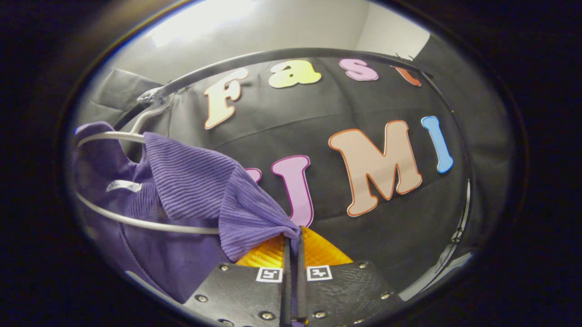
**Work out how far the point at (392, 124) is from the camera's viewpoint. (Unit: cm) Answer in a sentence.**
The estimated depth of the point at (392, 124) from the camera is 41.1 cm.

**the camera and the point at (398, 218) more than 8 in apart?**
Yes

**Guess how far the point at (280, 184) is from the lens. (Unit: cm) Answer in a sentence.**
The distance between the lens and the point at (280, 184) is 43.4 cm.

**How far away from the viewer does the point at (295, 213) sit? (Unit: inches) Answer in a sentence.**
In camera coordinates, the point at (295, 213) has a depth of 16.1 in.

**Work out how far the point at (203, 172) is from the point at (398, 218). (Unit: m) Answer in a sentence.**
The distance separating the point at (203, 172) and the point at (398, 218) is roughly 0.524 m.

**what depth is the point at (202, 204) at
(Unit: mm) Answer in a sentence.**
From where the picture was taken, the point at (202, 204) is about 118 mm away.

